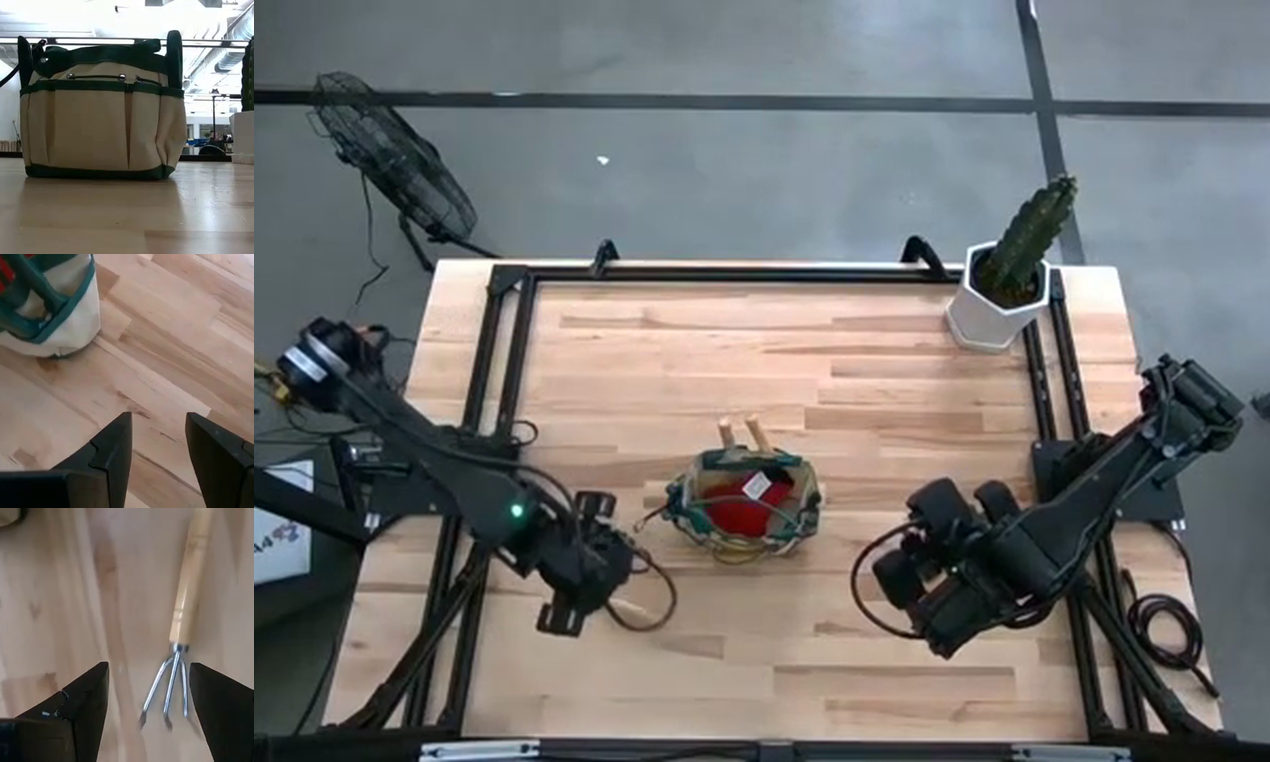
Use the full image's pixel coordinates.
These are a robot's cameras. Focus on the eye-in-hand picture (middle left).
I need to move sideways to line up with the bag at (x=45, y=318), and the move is 9 cm to the left.
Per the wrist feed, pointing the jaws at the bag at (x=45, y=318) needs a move up.
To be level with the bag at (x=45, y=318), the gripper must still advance 10 cm.
